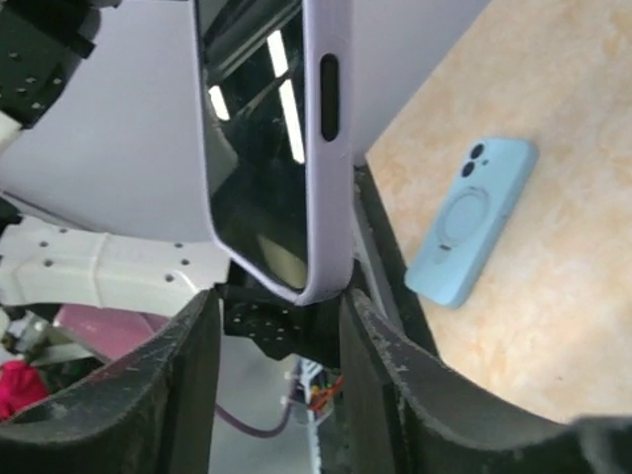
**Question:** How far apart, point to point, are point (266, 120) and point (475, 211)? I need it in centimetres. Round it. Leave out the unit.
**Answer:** 37

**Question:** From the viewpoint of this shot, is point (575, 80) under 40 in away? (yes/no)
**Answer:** Yes

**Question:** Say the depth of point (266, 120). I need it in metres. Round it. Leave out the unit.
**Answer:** 0.15

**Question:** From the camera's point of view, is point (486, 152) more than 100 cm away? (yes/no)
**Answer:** No

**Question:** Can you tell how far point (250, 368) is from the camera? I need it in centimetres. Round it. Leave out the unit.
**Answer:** 73

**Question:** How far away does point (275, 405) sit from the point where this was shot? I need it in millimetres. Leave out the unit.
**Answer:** 639

